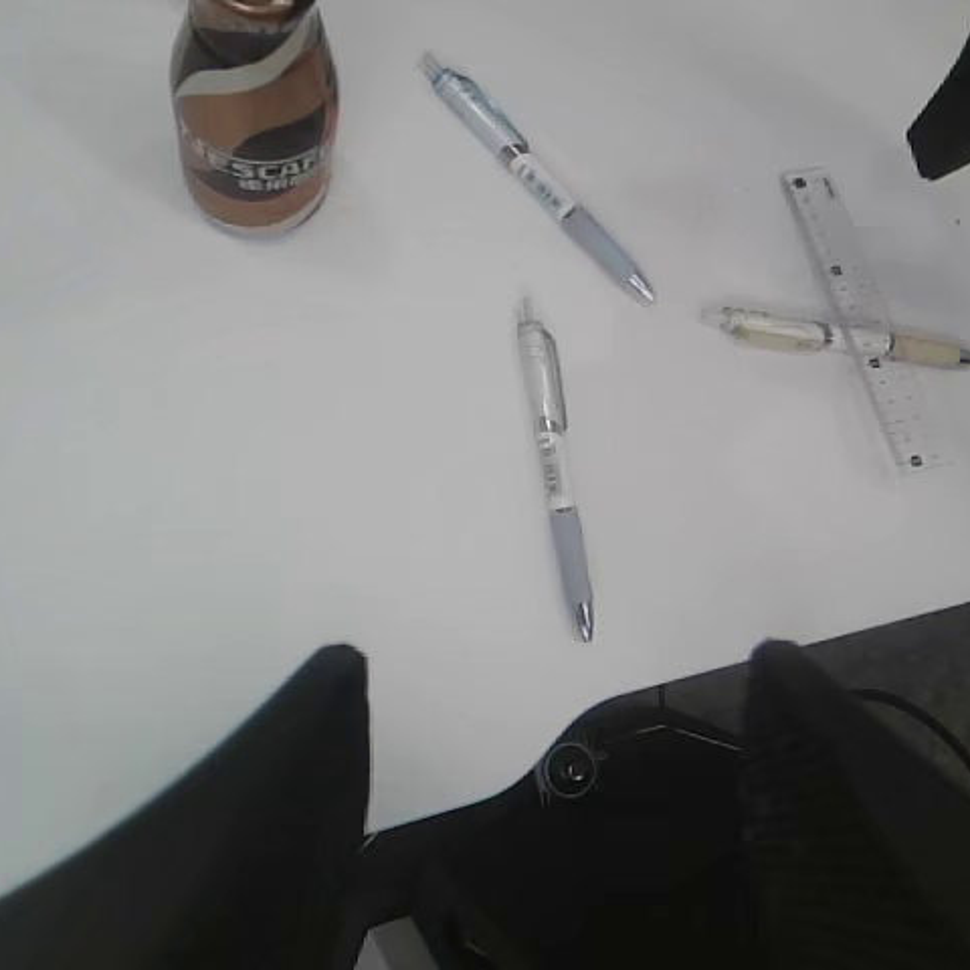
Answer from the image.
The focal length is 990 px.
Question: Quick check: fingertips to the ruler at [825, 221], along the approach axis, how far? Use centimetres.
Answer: roughly 40.0 centimetres

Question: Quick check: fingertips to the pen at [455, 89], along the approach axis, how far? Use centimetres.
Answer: roughly 37.2 centimetres

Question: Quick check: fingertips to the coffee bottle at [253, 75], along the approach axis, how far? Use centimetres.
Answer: roughly 23.2 centimetres

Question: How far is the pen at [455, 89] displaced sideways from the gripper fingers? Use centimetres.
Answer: left by 4.3 centimetres

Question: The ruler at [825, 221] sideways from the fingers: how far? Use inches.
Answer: right by 5.3 inches

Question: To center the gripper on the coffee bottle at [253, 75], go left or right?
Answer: left

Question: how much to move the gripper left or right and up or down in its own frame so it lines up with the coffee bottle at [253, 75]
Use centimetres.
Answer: left by 9.4 centimetres / up by 7.0 centimetres

